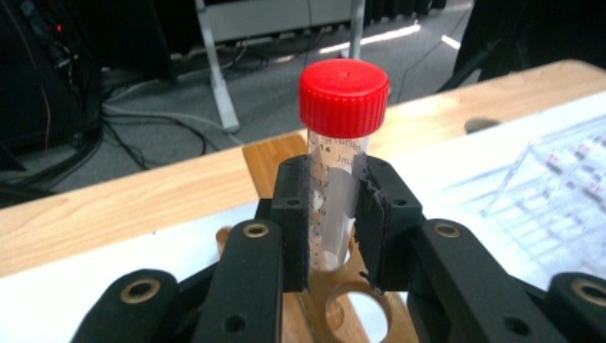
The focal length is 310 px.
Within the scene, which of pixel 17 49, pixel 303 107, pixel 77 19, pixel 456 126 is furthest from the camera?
pixel 77 19

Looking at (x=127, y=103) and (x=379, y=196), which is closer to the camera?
(x=379, y=196)

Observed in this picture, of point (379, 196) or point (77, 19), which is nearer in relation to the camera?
point (379, 196)

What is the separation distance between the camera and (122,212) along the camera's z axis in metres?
0.277

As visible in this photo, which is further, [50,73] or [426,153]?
[50,73]

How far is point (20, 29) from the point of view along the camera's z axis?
2.927ft

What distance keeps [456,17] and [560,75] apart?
84.55 inches

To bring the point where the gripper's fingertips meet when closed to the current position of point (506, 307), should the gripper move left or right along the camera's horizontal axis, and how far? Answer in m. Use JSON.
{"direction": "right", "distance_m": 0.023}

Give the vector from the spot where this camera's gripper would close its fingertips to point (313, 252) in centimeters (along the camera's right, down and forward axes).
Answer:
(-0.6, 1.8, -1.5)

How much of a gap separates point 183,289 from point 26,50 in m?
1.240

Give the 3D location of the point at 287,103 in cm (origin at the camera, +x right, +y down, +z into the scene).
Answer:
(-7.3, -33.1, 149.8)

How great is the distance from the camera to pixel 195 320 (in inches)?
2.46

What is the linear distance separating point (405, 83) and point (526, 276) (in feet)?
4.998

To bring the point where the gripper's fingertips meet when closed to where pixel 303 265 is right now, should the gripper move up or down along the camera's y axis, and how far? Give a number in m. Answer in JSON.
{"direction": "down", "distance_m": 0.017}

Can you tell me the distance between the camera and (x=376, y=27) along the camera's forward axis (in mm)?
2098

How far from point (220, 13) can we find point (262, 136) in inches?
22.83

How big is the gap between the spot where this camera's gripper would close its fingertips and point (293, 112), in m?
1.365

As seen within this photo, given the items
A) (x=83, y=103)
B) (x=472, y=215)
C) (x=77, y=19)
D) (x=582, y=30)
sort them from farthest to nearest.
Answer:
1. (x=77, y=19)
2. (x=83, y=103)
3. (x=582, y=30)
4. (x=472, y=215)

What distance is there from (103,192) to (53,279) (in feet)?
0.331

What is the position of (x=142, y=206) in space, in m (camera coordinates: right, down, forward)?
(-0.146, 0.031, 0.280)

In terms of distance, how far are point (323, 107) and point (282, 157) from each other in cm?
9.9

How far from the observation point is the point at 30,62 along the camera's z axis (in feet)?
3.104

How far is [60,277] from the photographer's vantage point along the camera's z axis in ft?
0.695

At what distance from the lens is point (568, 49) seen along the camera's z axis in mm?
1067

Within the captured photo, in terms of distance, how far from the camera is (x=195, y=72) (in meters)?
1.745

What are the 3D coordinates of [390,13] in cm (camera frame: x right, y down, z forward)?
(60.0, -108.4, 210.9)

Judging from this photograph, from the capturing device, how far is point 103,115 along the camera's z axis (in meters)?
1.455
